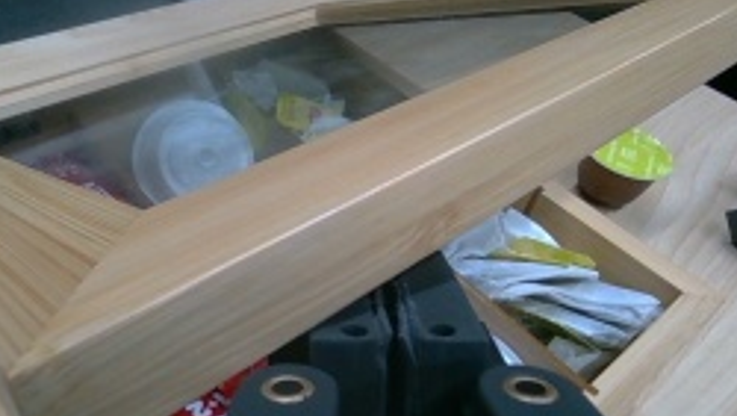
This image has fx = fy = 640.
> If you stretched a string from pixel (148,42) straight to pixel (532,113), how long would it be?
My estimate is 15.6 inches.
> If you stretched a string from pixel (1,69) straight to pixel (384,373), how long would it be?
My estimate is 15.7 inches.
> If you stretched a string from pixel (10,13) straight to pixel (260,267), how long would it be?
My estimate is 72.4 inches.
